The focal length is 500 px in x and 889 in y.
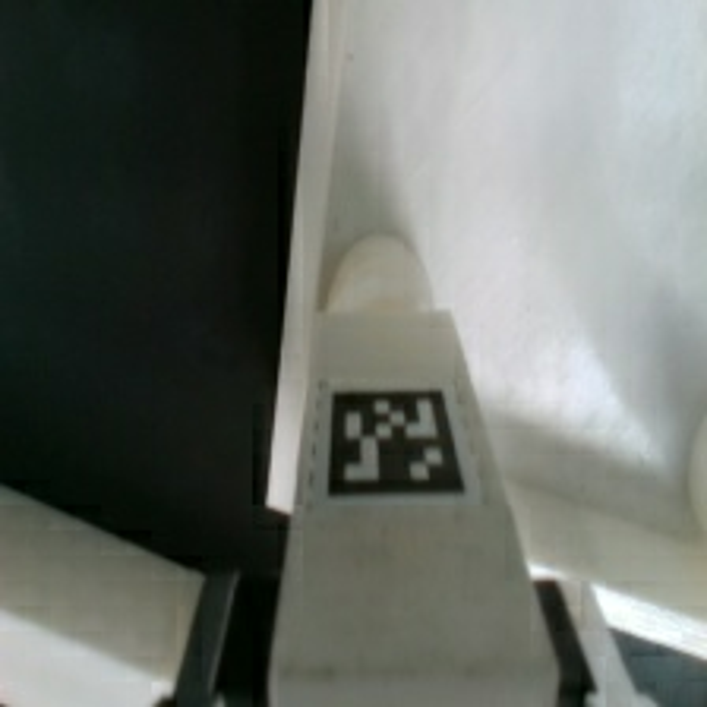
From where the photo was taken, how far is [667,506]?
0.527 feet

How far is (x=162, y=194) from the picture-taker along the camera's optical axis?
0.147 m

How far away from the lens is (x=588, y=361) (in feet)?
0.498

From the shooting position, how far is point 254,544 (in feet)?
0.559

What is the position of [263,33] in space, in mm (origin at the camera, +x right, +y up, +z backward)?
(-26, 49, -138)

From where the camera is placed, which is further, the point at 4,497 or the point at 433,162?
the point at 4,497

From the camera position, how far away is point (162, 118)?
0.469 ft

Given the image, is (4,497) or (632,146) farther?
(4,497)

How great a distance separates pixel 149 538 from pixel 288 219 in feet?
0.264

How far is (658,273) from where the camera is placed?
14.6 cm

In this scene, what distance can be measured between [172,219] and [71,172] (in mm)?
30

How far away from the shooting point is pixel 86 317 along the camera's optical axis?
15.6 centimetres

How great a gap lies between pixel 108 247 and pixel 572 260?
13.8 cm

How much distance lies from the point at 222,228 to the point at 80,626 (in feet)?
0.257

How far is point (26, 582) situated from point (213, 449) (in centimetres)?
5.8

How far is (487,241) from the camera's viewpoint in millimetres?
145

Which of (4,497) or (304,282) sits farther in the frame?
(4,497)

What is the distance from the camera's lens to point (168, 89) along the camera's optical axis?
0.141m

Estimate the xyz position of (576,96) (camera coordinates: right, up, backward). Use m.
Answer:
(0.059, 0.039, -0.136)

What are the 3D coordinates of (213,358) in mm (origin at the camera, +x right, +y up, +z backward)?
(-46, -2, -157)

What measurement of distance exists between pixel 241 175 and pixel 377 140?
0.040 meters
